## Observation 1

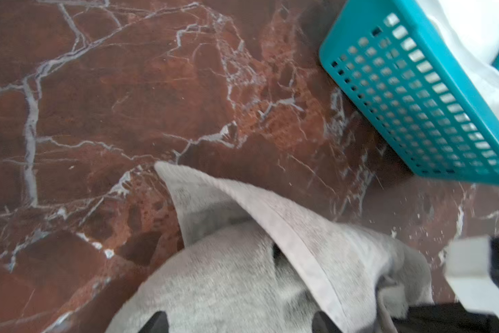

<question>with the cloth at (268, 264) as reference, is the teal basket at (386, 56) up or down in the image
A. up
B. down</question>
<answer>A</answer>
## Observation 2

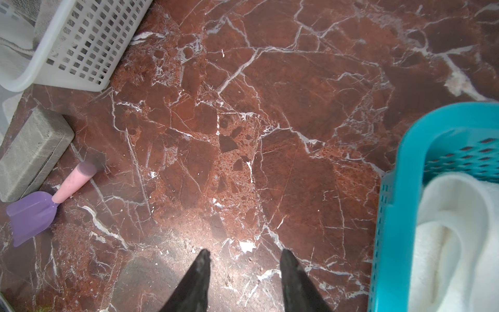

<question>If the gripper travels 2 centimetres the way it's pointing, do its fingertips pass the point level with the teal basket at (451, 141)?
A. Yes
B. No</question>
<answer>B</answer>
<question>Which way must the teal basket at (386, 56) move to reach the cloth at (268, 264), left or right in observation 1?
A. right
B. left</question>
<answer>B</answer>
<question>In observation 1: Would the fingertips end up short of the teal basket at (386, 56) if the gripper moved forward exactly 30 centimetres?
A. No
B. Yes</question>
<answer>A</answer>
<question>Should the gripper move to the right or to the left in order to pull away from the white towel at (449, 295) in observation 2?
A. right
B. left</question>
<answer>B</answer>
